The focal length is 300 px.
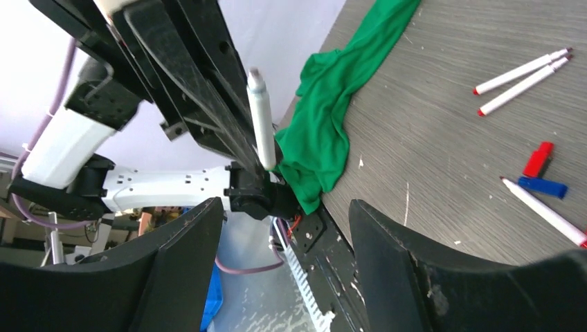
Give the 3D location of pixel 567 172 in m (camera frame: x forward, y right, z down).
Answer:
(0.254, 0.238, 0.002)

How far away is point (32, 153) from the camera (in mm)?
364

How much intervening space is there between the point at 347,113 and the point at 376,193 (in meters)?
0.17

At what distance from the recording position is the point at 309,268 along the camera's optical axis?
498 mm

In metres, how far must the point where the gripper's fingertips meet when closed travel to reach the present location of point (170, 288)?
0.07

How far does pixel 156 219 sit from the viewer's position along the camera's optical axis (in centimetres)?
93.0

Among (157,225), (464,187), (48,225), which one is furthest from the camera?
(157,225)

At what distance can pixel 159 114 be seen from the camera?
2.311 ft

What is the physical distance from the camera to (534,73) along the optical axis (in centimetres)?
28.8

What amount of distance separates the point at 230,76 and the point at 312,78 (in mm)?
426

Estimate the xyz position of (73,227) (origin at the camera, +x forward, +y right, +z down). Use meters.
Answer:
(0.490, -0.358, 0.095)

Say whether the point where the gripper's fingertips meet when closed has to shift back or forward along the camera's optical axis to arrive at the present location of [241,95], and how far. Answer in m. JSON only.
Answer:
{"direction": "forward", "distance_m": 0.039}

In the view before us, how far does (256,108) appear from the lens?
0.14m

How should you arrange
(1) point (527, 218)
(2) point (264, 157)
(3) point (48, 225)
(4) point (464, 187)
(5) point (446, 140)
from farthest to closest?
(3) point (48, 225)
(5) point (446, 140)
(4) point (464, 187)
(1) point (527, 218)
(2) point (264, 157)

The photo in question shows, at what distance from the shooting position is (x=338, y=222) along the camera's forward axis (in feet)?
1.57

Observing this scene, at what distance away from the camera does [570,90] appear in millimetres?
268

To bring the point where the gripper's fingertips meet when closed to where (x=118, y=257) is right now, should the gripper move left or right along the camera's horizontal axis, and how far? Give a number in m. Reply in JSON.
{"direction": "left", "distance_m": 0.040}

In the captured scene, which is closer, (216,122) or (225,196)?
(216,122)

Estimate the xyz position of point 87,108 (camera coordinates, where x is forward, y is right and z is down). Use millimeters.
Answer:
(300, -205, -62)

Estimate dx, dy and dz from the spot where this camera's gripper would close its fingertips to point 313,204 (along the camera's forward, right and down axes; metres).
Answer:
(0.364, 0.043, 0.041)

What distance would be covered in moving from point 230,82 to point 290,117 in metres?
0.55

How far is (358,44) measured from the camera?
1.628 ft

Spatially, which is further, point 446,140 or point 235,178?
point 235,178

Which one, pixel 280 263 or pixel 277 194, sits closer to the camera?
pixel 277 194

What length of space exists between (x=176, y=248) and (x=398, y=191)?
35.2cm

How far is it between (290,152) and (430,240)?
434mm

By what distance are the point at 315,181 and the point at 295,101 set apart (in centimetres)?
28.8
